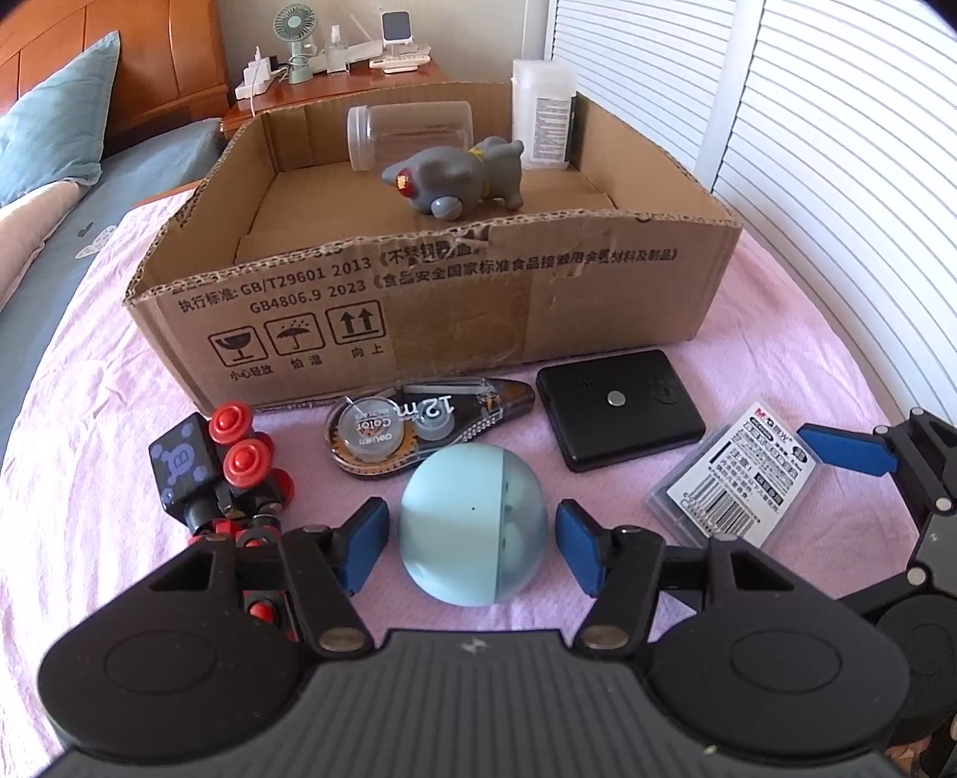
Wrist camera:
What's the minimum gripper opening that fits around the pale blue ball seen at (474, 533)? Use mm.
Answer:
49
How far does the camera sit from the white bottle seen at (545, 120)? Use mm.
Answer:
269
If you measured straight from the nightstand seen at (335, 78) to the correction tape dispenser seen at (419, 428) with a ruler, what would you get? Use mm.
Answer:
982
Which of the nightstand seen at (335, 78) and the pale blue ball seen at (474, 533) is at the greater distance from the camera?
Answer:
nightstand
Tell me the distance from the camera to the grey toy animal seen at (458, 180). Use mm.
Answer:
212
